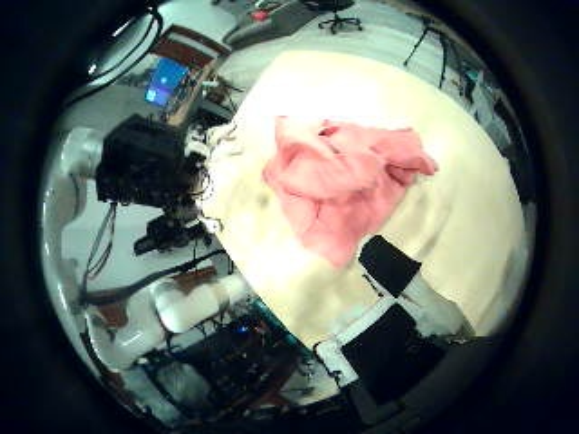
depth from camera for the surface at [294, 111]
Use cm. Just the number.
30.9
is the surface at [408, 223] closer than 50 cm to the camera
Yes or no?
Yes.
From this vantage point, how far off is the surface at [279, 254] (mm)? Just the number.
343
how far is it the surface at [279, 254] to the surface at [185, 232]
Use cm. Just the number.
22.4
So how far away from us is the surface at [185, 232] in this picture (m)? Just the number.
0.200
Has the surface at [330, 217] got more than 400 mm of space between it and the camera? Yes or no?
No.
